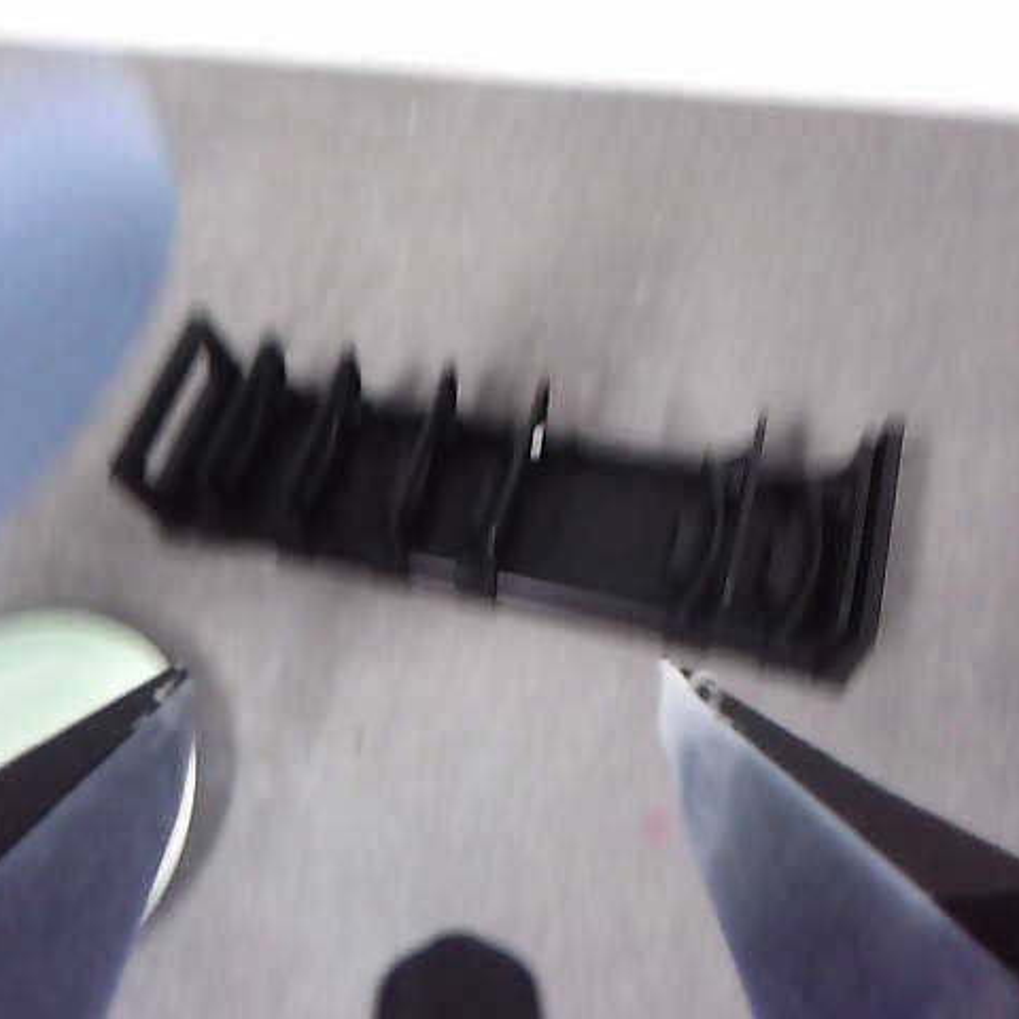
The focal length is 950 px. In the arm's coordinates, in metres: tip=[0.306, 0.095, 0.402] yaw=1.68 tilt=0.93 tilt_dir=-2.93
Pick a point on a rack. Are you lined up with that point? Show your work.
Rack: pixel (516, 510)
Spot straight below the gripper: (551, 1001)
Gap right in the picture ≈ -0.006 m
Gap up in the picture ≈ 0.252 m
Picture right, in the arm's axes = (cos(yaw), sin(yaw)) = (cos(1.68), sin(1.68)) = (-0.109, 0.994)
Picture up, in the arm's axes = (-sin(yaw), cos(yaw)) = (-0.994, -0.109)
Move = gap right × picture right + gap up × picture up = -0.006 × (-0.109, 0.994) + 0.252 × (-0.994, -0.109) = (-0.250, -0.033) m
New position = tip + move = (0.306, 0.095) + (-0.250, -0.033) = (0.056, 0.062) m
Length of the move = √((-0.250)² + (-0.033)²) = 0.252 m
Lined up (within 0.02 m)? 0.252 ≥ 0.02, so no
